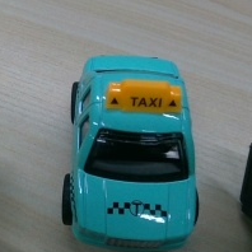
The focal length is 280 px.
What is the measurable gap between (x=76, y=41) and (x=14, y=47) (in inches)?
1.18

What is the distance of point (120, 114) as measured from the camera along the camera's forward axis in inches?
2.97

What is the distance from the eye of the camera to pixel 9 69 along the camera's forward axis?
11.9cm

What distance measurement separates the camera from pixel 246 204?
100 mm

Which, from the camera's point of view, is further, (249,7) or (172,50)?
(249,7)

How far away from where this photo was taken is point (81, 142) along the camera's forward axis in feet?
0.254

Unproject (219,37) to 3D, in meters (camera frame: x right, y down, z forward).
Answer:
(0.045, -0.043, 0.146)

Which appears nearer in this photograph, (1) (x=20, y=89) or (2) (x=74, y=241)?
(2) (x=74, y=241)

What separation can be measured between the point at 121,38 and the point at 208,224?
0.297 ft

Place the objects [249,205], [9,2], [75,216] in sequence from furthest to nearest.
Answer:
[9,2] > [249,205] > [75,216]

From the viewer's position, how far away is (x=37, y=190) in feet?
0.314

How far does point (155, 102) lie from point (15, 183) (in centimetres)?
5.8

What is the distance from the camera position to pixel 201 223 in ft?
0.327

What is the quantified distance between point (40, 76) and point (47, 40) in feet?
0.075

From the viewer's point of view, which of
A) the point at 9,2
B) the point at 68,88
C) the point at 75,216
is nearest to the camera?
the point at 75,216

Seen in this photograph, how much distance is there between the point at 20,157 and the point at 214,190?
0.073 metres

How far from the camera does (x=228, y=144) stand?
117 millimetres

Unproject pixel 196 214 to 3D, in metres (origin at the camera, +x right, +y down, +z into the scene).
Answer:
(0.019, 0.025, 0.081)

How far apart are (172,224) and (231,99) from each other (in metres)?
0.072

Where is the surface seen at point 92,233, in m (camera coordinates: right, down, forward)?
(-0.009, 0.029, 0.073)

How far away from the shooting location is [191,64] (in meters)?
0.135

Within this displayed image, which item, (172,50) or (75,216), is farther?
(172,50)

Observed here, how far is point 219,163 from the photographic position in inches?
4.41
